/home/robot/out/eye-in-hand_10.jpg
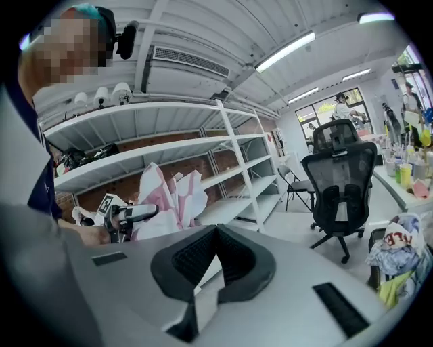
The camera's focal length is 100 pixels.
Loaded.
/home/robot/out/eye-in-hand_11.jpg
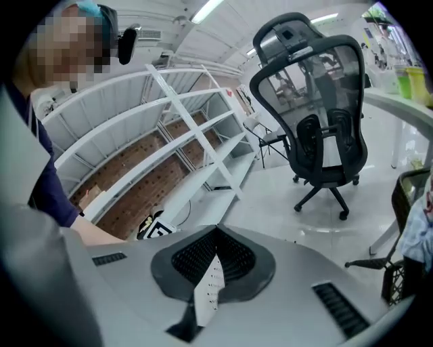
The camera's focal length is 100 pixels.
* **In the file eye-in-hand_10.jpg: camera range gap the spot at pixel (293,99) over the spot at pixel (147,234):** 2.40 meters
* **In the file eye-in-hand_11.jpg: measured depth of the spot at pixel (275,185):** 1.13 meters
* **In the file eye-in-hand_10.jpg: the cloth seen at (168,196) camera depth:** 0.23 meters
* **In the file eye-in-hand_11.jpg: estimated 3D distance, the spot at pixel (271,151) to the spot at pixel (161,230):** 2.05 meters
